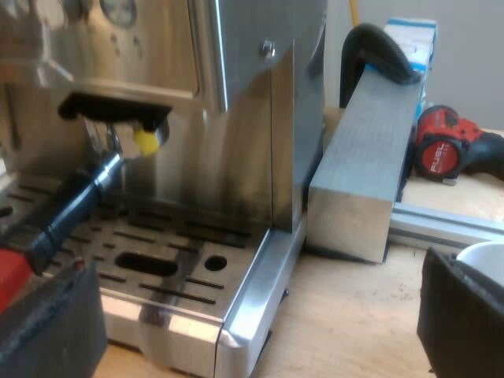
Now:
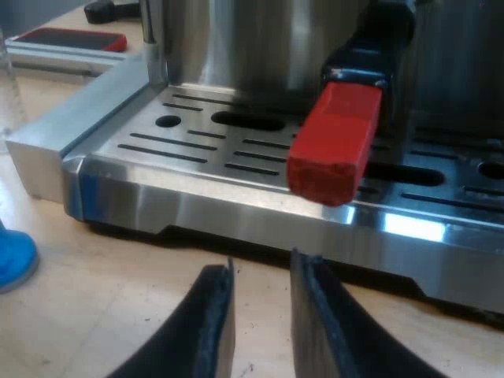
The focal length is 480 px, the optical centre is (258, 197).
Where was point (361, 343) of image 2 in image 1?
on the gripper
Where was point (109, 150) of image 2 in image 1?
out of view
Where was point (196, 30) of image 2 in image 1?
[27, 140]
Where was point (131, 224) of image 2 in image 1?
out of view
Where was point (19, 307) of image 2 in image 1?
out of view
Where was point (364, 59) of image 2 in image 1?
[27, 233]
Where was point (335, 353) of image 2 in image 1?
on the gripper
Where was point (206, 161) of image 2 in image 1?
hidden
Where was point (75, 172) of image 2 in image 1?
out of view
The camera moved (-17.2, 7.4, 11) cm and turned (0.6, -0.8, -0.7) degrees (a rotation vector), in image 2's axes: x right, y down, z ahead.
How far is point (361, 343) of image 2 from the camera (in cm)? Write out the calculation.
Match in image 1: it moves with the camera, so can't triangulate
Estimated depth ≈ 7.5 cm
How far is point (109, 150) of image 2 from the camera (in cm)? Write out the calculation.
Match in image 1: out of view, so can't triangulate
Estimated depth ≈ 32.6 cm
